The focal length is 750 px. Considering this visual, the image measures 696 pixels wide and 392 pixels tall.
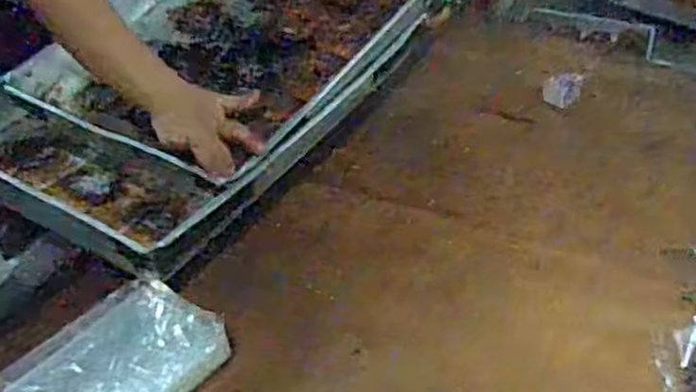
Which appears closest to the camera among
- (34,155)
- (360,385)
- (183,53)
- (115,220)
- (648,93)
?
(360,385)

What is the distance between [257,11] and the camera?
1193mm

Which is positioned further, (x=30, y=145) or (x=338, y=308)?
(x=30, y=145)

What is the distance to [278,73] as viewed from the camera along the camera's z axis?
1.116 metres

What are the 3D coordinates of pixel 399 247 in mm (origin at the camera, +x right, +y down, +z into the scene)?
(67, 66, 961)

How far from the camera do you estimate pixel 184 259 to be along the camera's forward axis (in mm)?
852

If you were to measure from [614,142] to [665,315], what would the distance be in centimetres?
38.8

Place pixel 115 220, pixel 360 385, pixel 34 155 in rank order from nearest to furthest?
pixel 360 385 → pixel 115 220 → pixel 34 155

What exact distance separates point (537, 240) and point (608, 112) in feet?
1.178

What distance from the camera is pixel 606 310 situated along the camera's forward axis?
2.904 feet

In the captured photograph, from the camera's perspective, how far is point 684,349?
826 mm

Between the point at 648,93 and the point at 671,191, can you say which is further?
the point at 648,93

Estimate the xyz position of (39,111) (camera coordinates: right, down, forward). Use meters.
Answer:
(-0.424, -0.116, 1.038)

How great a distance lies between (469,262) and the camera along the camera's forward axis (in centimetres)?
95.3

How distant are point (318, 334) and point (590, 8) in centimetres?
94.7

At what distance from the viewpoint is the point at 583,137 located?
3.922 feet

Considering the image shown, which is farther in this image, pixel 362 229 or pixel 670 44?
pixel 670 44

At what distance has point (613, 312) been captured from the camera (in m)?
0.881

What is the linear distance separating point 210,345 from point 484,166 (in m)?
0.544

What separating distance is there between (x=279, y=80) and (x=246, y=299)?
0.374 meters

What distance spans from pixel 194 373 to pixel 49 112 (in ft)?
1.538

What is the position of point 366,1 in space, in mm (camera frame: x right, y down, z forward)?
(30, -306, 1182)

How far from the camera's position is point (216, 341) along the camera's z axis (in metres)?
0.784
